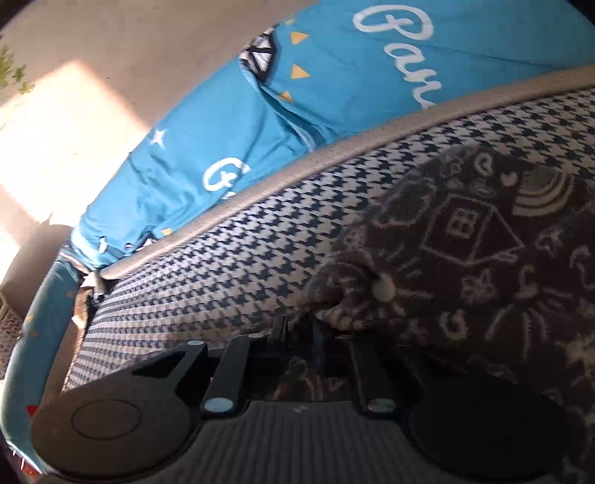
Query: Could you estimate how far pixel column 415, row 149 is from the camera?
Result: Roughly 23.3 cm.
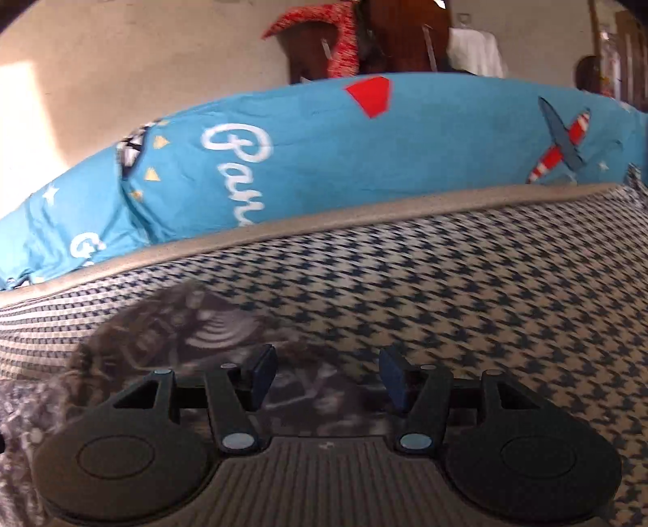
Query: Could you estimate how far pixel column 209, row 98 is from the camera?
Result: Roughly 99.1 cm.
